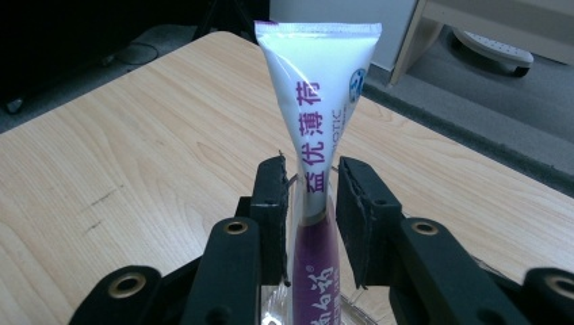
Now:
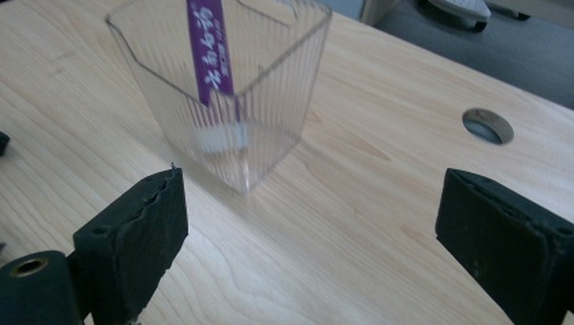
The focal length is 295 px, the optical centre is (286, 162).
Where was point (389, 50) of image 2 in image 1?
[494, 185]
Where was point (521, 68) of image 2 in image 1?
[572, 118]
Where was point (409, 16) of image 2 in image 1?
[443, 60]
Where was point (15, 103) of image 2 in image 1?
[38, 285]
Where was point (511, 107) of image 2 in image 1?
out of view
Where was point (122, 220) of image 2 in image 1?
on the gripper
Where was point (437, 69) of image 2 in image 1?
[565, 218]
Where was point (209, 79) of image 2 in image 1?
out of view
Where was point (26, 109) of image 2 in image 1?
[51, 295]
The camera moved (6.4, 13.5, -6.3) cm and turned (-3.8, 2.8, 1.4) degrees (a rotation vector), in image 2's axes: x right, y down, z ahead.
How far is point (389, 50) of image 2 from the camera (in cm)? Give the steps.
Match in image 1: (494, 185)
Lens distortion: small
Without the rotation = (494, 185) rotated by (3.8, -2.8, -1.4) degrees = (473, 160)
Parallax in y = 160 - 50 = 110 px
Pixels from centre = 160 - 162 = -2 px
Depth = (focal length · move down - pixels from centre · move ahead) / parallax = (295 · 13.5 - (-2) · (-6.3)) / 110 = (3982.5 - 12.6) / 110 = 3969.9 / 110 = 36.1 cm
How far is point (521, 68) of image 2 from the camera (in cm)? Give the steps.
Match in image 1: (572, 118)
Lens distortion: small
Without the rotation = (572, 118) rotated by (3.8, -2.8, -1.4) degrees = (547, 94)
Parallax in x = 547 - 521 = 26 px
Pixels from centre = 547 - 286 = 261 px
Depth = (focal length · move right - pixels from centre · move ahead) / parallax = (295 · 6.4 - 261 · (-6.3)) / 26 = (1888 - (-1644.3)) / 26 = 3532.3 / 26 = 135.9 cm
